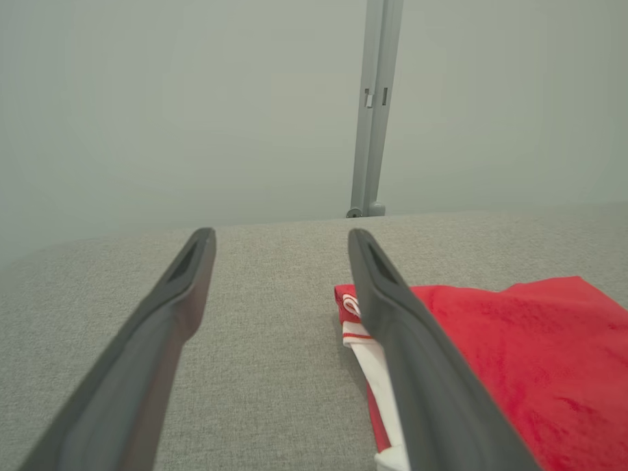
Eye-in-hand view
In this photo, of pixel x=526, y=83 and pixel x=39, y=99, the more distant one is pixel x=526, y=83.
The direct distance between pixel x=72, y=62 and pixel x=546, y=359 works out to 77.6 cm.
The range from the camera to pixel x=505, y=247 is 41.3 cm.
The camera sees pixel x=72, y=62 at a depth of 54.2 cm.
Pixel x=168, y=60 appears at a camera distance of 57.7 cm.
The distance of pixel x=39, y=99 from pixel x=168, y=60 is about 26.4 cm.
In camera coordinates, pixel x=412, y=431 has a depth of 6.7 cm.
